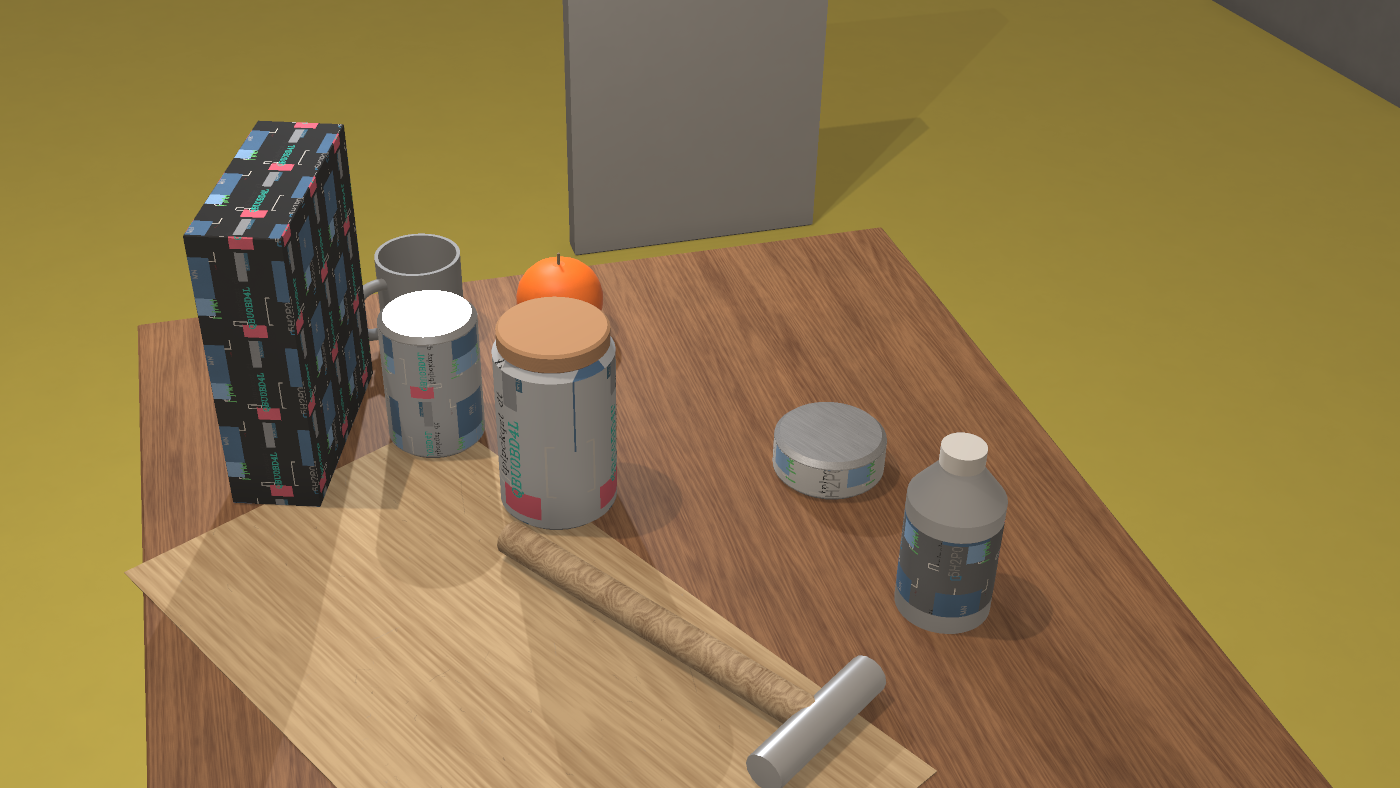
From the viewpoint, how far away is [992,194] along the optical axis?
2991 millimetres

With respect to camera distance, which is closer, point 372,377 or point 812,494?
point 812,494

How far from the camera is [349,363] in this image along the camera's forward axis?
1.222 metres

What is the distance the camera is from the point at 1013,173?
3065 mm

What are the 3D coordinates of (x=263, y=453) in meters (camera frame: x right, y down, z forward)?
(-0.312, 0.043, 1.132)

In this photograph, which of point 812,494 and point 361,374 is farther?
point 361,374

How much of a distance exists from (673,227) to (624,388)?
1.525 metres

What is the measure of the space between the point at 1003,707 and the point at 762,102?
183.4 cm

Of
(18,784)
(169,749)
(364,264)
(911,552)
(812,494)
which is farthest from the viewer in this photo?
(364,264)

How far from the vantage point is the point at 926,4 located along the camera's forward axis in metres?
3.788

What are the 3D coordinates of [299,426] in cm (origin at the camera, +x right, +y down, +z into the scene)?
(-28.3, 2.3, 111.6)

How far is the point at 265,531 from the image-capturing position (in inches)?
44.67

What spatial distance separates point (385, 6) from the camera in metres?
3.704

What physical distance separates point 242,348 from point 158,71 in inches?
99.59

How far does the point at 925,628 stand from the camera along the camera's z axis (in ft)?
3.497

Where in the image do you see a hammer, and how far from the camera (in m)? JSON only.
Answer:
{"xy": [712, 659], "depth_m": 1.006}

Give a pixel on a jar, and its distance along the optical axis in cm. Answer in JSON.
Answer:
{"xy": [555, 412], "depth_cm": 107.6}

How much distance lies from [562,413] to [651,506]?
12.9 cm

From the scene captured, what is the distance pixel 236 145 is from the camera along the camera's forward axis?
3.093 meters
